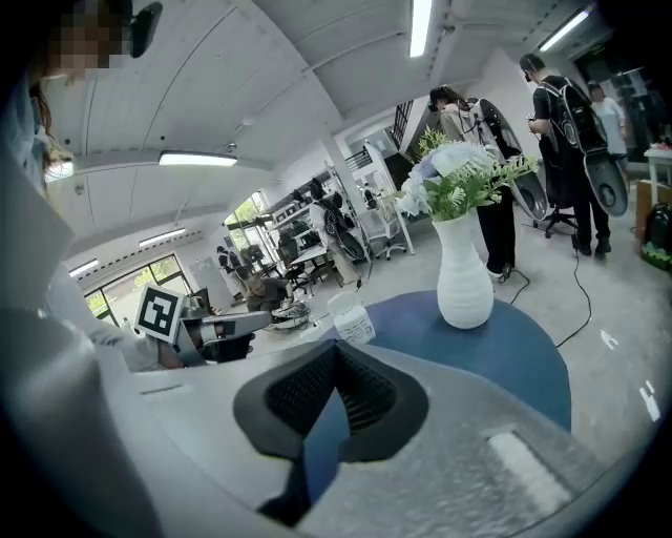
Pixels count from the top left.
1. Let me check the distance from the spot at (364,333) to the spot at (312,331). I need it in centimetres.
Roughly 144.9cm.
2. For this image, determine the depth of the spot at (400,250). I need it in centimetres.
Roughly 263.9cm.
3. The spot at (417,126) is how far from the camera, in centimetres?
Roughly 335.2cm.
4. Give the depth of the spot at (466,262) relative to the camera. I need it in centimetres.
Roughly 20.4cm.
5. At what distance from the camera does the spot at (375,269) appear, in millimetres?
Roughly 2427mm.
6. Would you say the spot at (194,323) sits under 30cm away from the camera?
Yes.
